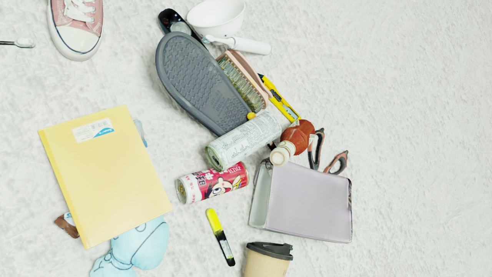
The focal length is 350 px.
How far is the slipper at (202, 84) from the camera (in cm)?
67.6
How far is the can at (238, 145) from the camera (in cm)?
66.6
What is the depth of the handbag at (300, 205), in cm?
72.7
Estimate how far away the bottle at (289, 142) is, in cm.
71.2
